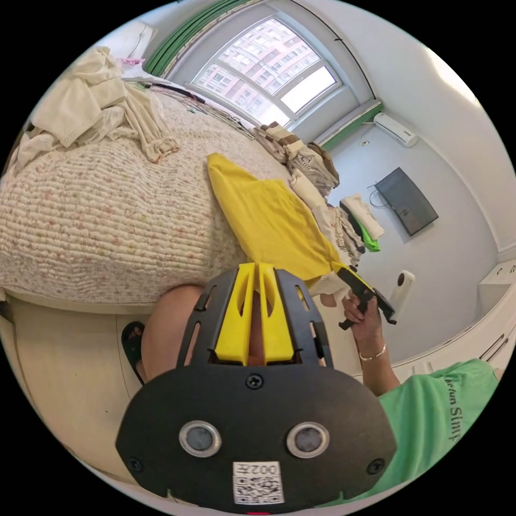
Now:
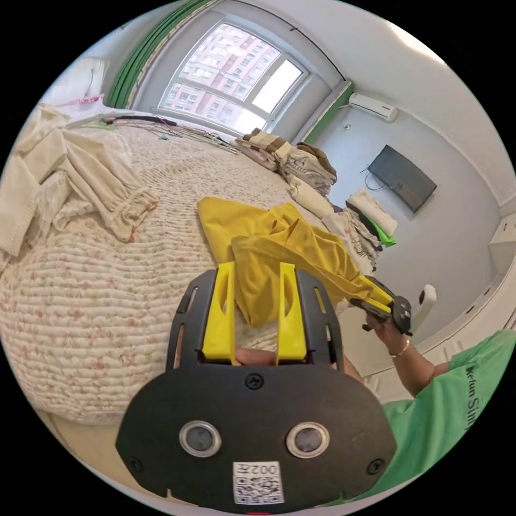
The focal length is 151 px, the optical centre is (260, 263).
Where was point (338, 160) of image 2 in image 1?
[348, 171]
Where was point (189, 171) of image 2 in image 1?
[206, 139]
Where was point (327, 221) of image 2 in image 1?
[316, 212]
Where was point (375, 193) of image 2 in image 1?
[376, 209]
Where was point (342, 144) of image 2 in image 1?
[356, 158]
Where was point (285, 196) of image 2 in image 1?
[283, 182]
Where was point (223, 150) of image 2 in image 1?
[240, 133]
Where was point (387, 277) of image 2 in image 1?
hidden
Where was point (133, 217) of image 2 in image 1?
[161, 150]
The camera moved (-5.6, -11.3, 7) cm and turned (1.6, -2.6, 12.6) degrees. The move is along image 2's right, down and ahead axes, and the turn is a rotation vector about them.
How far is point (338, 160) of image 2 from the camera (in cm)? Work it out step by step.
Match in image 1: (348, 171)
Lens distortion: too large to triangulate
Depth by eye ≈ 207.2 cm
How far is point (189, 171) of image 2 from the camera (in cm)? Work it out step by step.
Match in image 1: (206, 139)
Lens distortion: too large to triangulate
Depth by eye ≈ 38.0 cm
